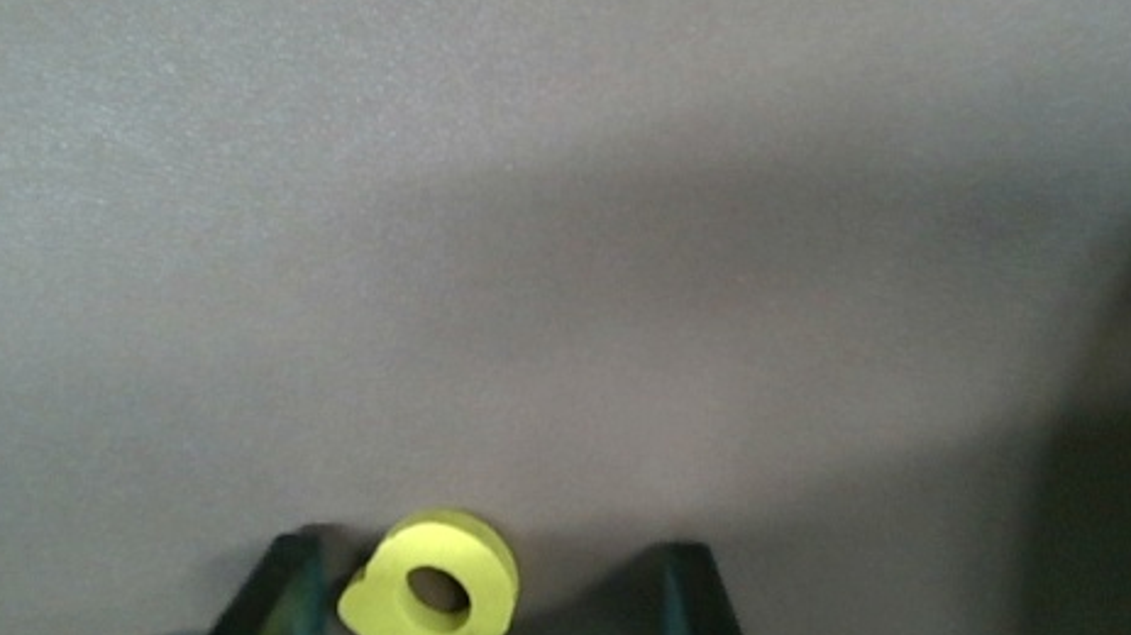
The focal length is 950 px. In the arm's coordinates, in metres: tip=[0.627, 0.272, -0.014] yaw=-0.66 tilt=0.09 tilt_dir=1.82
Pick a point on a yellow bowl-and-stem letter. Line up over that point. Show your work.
Yellow bowl-and-stem letter: at (431, 594)
Spot straight below the gripper: (496, 587)
Offset right in the image: about -0.010 m
Offset up in the image: about 0.003 m
Image right, in the arm's axes = (cos(yaw), sin(yaw)) = (cos(-0.66), sin(-0.66)) = (0.790, -0.613)
Image up, in the arm's axes = (-sin(yaw), cos(yaw)) = (0.613, 0.790)
Move = offset right * image right + offset up * image up = -0.010 * (0.790, -0.613) + 0.003 * (0.613, 0.790) = (-0.006, 0.009) m
Target = tip + move = (0.627, 0.272) + (-0.006, 0.009) = (0.621, 0.281) m
Length of the move = sqrt((-0.006)^2 + 0.009^2) = 0.011 m
Already lined up (within 0.02 m)? 0.011 < 0.02, so yes
